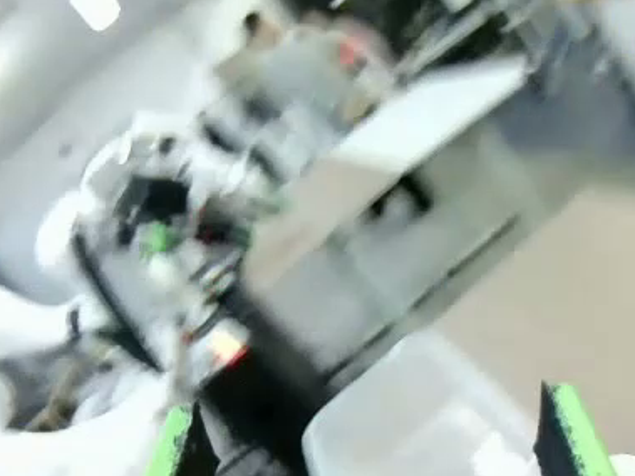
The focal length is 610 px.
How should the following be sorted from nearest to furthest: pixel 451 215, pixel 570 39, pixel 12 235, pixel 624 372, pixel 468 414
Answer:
1. pixel 624 372
2. pixel 468 414
3. pixel 451 215
4. pixel 570 39
5. pixel 12 235

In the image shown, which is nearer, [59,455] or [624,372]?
[624,372]

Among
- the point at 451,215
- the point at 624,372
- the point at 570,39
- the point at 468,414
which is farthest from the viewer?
the point at 570,39

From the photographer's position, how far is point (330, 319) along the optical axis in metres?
3.142

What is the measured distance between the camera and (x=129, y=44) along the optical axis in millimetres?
4289

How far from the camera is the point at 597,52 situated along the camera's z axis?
12.687 feet

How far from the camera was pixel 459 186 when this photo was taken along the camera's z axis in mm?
3682

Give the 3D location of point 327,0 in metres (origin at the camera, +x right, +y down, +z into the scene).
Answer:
(0.057, -1.708, 4.180)

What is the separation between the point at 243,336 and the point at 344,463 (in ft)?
3.804

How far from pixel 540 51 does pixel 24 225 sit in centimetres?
424.6

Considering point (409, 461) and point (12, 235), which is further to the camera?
point (12, 235)

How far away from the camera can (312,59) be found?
3777mm

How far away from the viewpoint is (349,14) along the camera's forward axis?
4.203 meters

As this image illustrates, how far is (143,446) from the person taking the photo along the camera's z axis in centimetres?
76.0

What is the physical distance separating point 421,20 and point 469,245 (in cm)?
193.1

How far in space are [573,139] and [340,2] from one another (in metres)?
1.969

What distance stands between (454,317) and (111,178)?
1.712 ft

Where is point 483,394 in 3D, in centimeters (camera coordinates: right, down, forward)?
(19.9, 18.8, 69.9)

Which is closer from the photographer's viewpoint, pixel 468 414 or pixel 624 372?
pixel 624 372

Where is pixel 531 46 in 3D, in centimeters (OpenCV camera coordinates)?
(150.8, -138.1, 402.3)

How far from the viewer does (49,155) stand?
4.529 m

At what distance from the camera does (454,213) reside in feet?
11.295

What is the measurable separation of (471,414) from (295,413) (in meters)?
1.347
